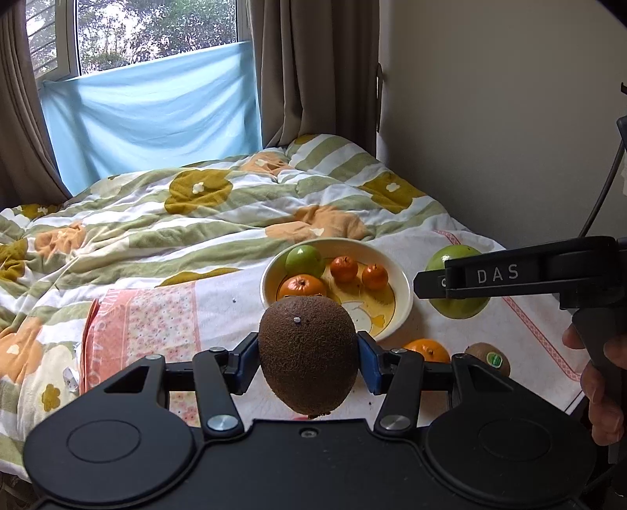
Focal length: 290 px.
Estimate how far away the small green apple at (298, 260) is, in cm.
39.4
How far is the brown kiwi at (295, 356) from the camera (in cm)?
13.3
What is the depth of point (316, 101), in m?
1.172
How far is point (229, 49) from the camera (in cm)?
110.7
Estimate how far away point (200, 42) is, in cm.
105.6
